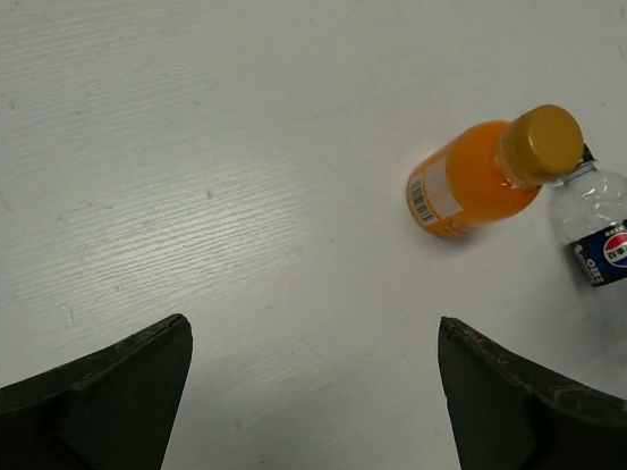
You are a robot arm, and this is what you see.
Q: Okay, and how long is the orange bottle seen at column 491, row 170?
A: ~12.2 cm
Q: Edge to edge, how wide is the orange bottle seen at column 491, row 170?
A: ~5.9 cm
